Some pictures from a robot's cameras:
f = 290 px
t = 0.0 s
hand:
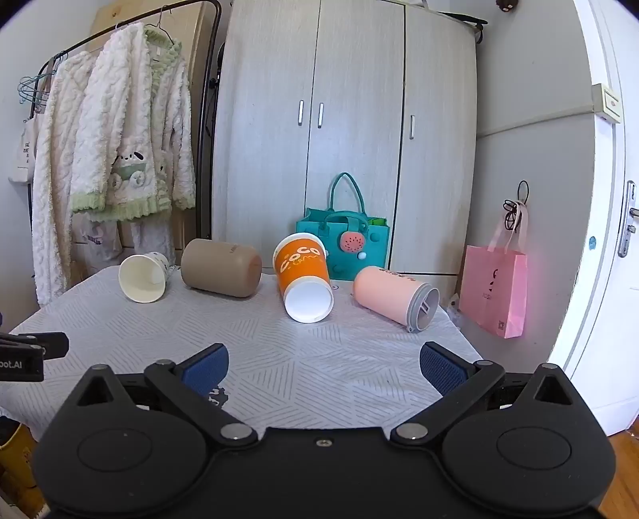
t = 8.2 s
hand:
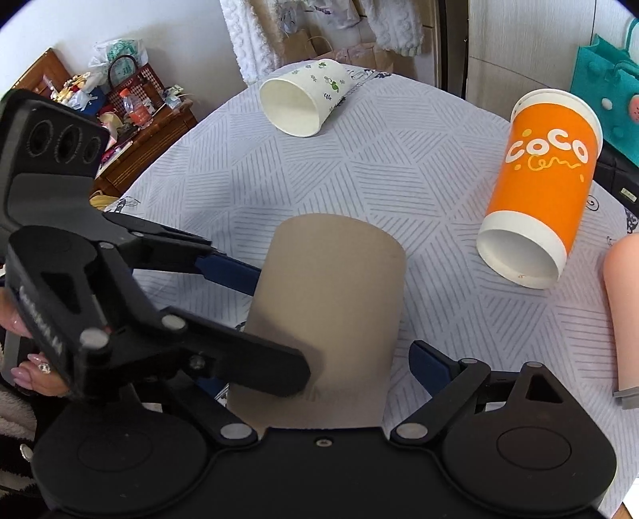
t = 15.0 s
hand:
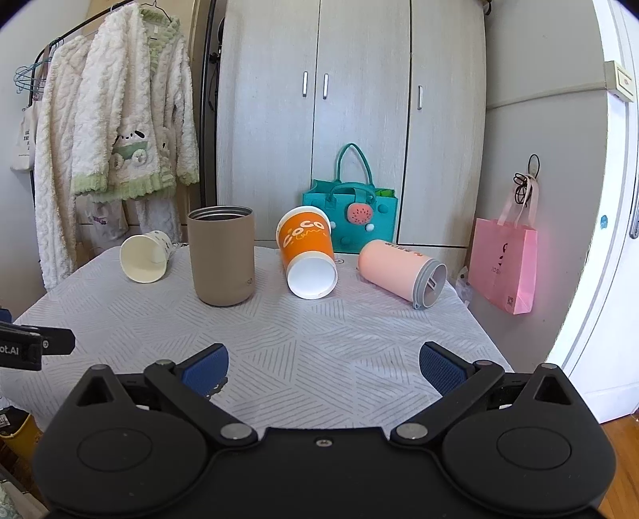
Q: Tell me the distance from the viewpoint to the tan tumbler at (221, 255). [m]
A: I'd estimate 0.298m.
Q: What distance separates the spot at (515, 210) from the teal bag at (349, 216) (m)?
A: I get 0.570m.
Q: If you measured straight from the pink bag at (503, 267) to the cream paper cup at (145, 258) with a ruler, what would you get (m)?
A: The distance is about 0.968m.
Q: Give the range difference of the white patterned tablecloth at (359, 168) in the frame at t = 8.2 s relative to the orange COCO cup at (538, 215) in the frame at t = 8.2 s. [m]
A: It's 0.114m farther away.
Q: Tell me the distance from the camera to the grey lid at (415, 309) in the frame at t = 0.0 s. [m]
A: The camera is 0.346m from the grey lid at (415, 309) in the frame at t = 0.0 s.
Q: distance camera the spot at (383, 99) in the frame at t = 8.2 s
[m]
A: It's roughly 0.277m from the lens.
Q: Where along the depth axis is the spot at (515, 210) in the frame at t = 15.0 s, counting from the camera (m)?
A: 0.821m, roughly.
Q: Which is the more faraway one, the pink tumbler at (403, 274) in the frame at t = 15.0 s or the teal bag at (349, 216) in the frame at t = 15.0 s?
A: The teal bag lies farther out.
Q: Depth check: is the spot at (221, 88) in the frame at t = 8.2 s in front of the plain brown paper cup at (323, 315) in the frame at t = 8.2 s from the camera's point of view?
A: no
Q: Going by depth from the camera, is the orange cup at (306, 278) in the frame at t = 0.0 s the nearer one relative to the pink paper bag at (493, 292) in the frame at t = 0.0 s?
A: yes
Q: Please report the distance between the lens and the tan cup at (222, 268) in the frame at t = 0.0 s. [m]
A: Depth: 0.387m.
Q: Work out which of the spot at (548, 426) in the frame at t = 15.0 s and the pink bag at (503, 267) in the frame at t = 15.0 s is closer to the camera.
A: Pretty sure it's the spot at (548, 426) in the frame at t = 15.0 s.
